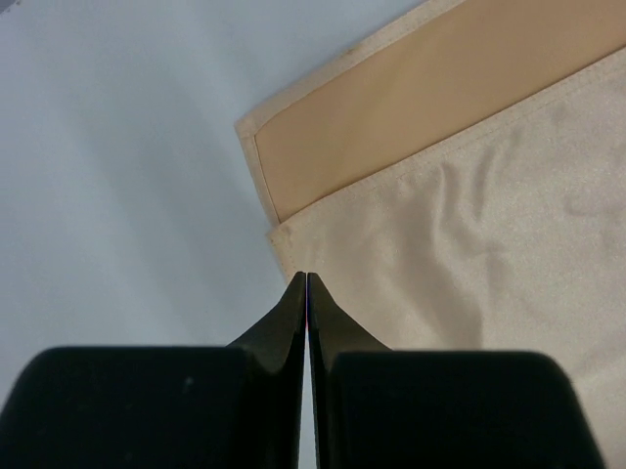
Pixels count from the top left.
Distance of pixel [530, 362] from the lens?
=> 34mm
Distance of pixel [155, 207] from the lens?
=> 211mm
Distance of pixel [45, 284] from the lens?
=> 235mm
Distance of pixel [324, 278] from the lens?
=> 201mm
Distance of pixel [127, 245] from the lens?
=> 219mm
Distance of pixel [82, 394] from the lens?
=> 32mm
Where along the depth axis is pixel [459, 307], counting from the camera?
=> 191mm
